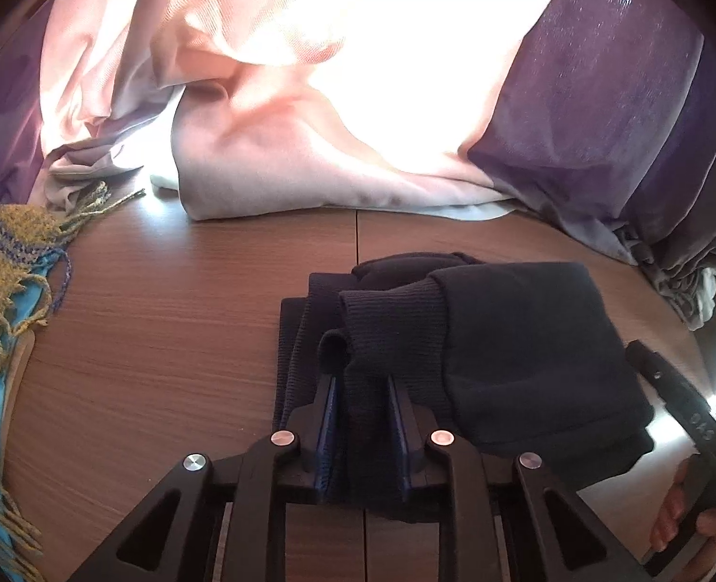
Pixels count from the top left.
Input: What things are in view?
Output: Folded dark clothing, curtains, fringed fabric, a wooden surface, black grippers, a hand
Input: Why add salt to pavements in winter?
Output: To melt ice
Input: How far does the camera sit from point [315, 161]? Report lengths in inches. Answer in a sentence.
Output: The z-distance from the camera to point [315, 161] is 9.3 in.
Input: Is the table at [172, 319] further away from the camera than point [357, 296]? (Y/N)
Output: Y
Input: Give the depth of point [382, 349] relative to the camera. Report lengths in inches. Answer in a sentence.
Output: Point [382, 349] is at a depth of 4.5 in.
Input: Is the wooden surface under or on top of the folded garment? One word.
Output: Under
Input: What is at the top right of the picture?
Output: It is a purple curtain.
